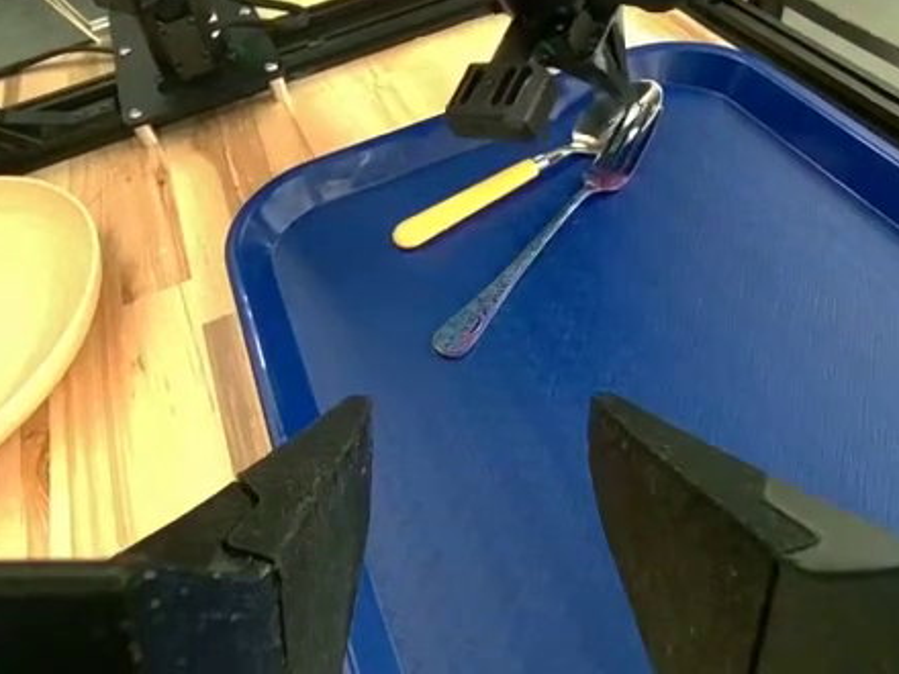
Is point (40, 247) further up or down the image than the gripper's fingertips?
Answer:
Up
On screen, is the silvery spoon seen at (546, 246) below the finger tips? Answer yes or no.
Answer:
No
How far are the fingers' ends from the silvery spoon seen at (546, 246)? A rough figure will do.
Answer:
About 27 cm
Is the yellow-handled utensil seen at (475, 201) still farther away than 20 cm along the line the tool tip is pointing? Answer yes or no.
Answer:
Yes
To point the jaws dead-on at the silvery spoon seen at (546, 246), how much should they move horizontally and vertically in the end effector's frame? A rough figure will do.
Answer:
6 cm to the right, 4 cm down
